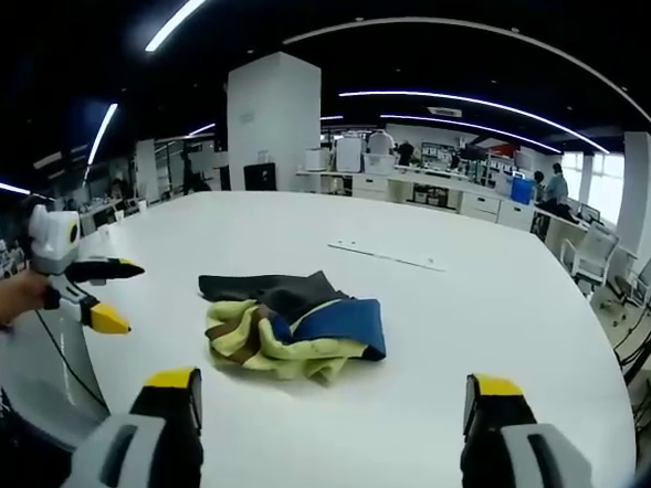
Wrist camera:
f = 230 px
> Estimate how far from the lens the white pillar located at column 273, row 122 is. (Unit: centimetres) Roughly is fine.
269 cm.
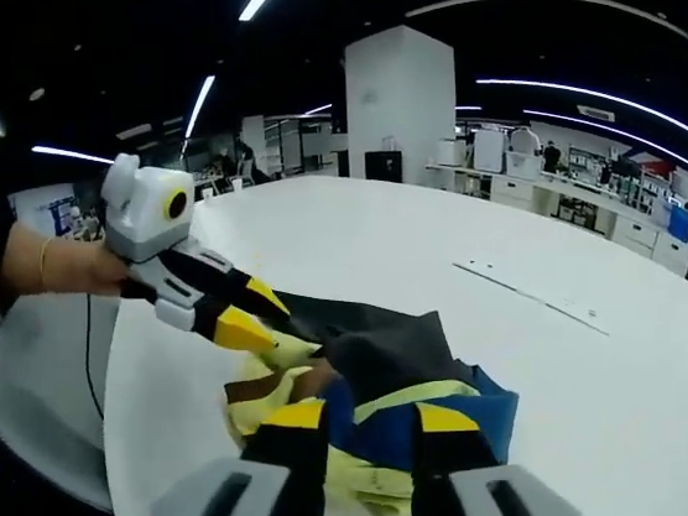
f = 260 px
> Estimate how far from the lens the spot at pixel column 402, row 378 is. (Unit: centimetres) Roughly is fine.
19 cm.
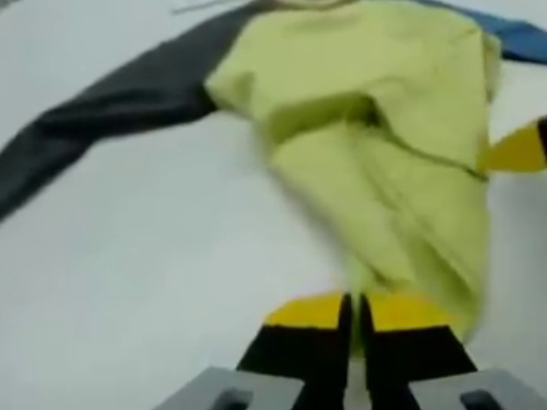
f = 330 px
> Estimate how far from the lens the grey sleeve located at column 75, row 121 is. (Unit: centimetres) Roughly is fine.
23 cm.
